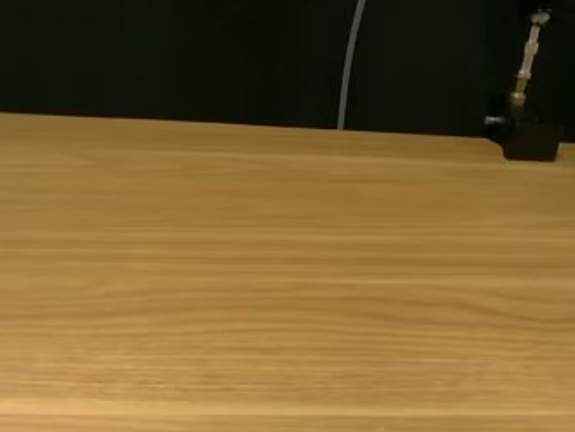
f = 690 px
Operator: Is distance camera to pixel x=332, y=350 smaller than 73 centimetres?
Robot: yes
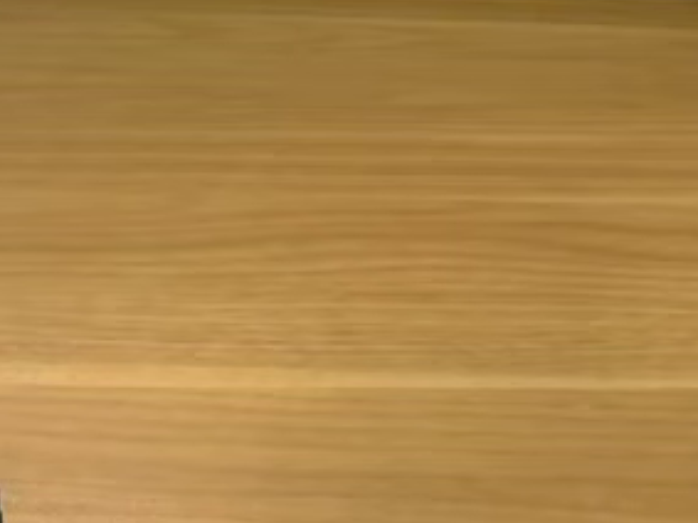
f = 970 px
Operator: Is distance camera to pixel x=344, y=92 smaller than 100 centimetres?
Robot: yes
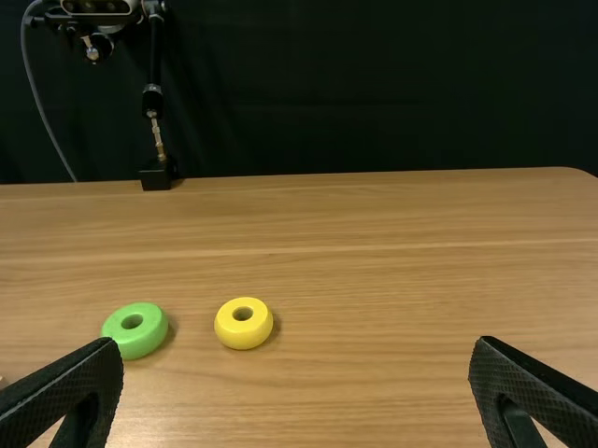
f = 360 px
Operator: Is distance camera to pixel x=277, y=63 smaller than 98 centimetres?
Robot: yes
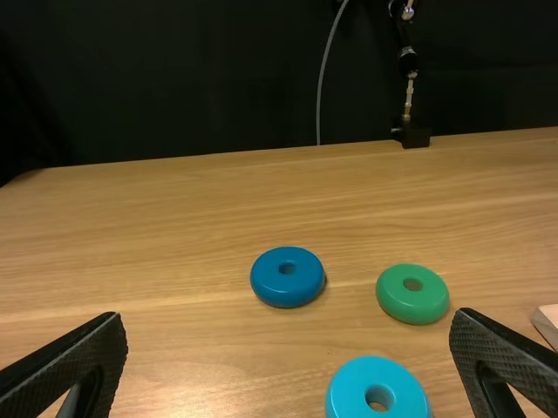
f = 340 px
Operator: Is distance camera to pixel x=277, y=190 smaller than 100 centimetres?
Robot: yes
